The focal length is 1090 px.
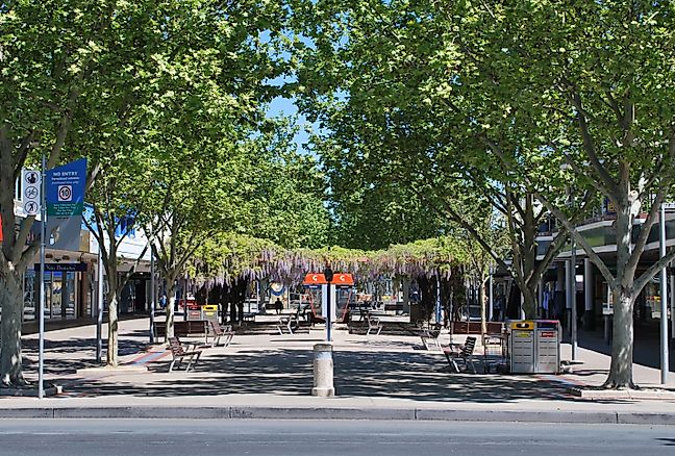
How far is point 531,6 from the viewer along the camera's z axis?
18321 millimetres

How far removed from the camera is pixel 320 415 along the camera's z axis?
56.8 ft

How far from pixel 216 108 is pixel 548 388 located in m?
9.02

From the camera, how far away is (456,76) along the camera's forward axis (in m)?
21.5

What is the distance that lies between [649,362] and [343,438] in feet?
56.6

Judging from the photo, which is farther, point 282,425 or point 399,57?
point 399,57

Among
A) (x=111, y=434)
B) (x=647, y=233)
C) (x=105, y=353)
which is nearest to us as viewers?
(x=111, y=434)

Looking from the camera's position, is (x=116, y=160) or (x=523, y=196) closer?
(x=116, y=160)

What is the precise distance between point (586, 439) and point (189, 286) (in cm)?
6314

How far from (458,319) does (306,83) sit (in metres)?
29.8

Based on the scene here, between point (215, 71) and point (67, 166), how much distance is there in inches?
127

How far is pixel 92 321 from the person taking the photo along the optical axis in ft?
200

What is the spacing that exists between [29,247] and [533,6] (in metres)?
10.1

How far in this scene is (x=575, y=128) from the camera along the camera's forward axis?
73.0ft

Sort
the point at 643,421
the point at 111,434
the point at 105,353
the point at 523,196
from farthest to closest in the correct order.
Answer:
the point at 105,353
the point at 523,196
the point at 643,421
the point at 111,434

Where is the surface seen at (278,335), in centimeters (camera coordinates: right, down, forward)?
(-236, 431, 4365)

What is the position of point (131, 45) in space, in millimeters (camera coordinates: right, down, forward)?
(-3525, -3132, 18546)

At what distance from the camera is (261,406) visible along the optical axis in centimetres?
1751

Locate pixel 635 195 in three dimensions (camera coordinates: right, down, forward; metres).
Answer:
(6.09, -0.67, 22.42)

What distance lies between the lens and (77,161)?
19298mm

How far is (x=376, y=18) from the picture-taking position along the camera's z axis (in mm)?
20045

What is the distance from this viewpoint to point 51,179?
19104mm

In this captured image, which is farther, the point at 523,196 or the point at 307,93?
the point at 523,196
